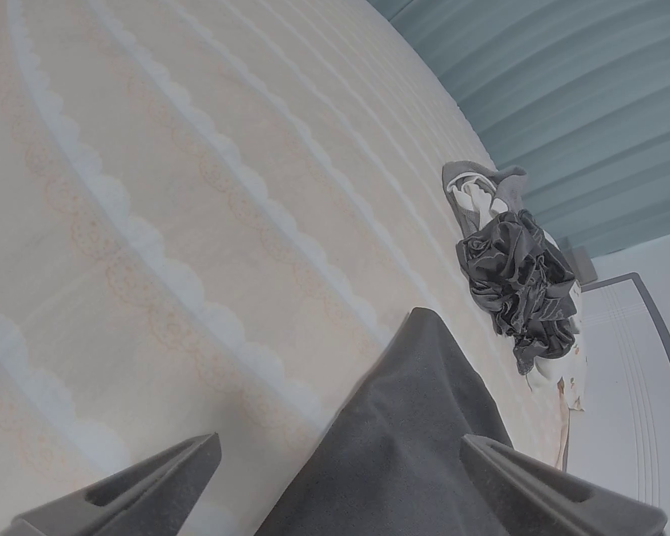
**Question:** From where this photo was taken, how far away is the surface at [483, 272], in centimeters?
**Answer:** 31.7cm

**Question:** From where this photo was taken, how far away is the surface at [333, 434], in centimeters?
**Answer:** 12.0cm

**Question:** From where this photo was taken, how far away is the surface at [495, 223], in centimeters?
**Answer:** 33.2cm

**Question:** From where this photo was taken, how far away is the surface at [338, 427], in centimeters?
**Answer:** 12.4cm

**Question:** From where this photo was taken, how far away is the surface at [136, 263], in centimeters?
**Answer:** 10.3cm

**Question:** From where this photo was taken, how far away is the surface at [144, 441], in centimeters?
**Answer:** 7.6cm

